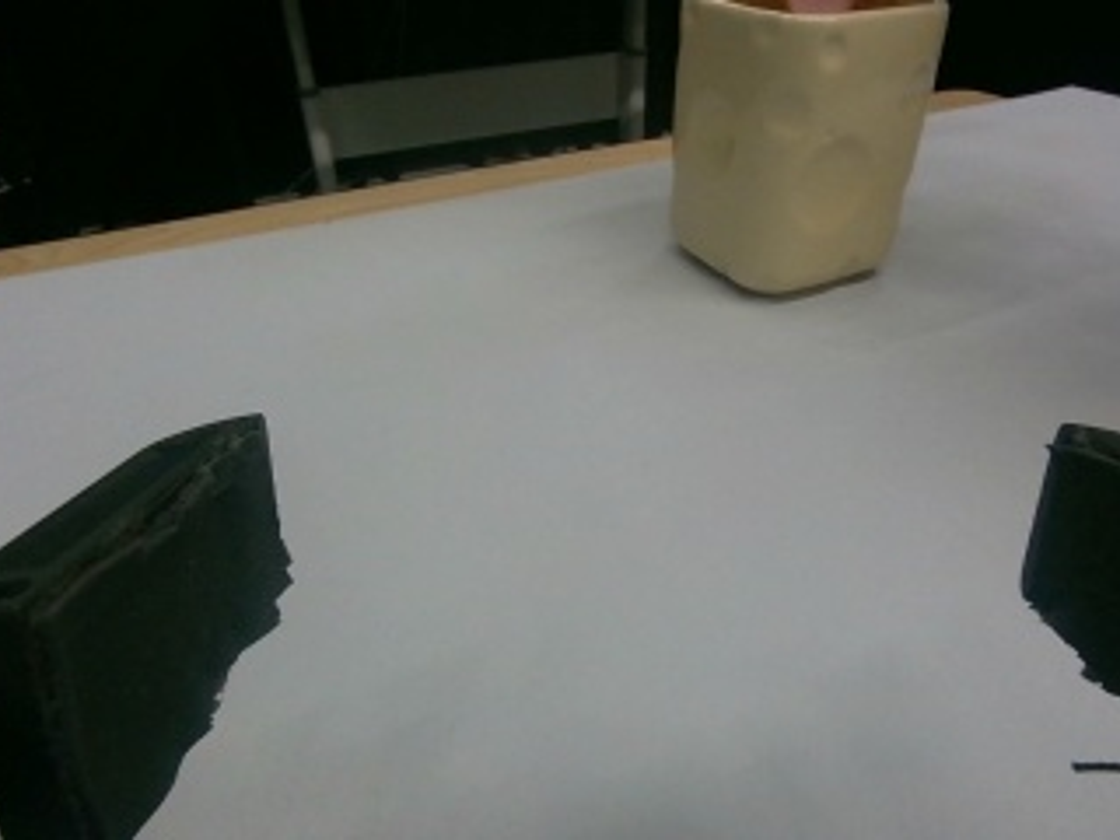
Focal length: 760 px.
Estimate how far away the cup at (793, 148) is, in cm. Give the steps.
Real size ≈ 10.0 cm
Endpoints: (673, 148), (918, 148)
Size in the image = 918 - 673 = 245 px
Distance = focal length · real size / size in the image = 760 · 10.0 / 245 = 31.0 cm
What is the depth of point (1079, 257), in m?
0.361
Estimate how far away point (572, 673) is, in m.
0.183
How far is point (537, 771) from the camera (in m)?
0.163
